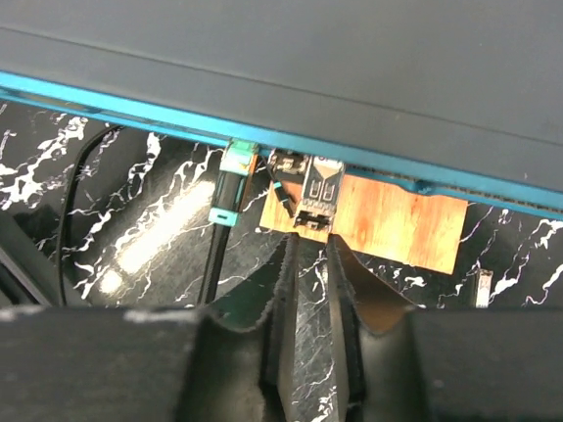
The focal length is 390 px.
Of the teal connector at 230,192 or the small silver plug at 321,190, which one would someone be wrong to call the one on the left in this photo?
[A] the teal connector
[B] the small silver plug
[B] the small silver plug
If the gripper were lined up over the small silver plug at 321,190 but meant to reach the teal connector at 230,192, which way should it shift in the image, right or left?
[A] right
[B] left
[B] left
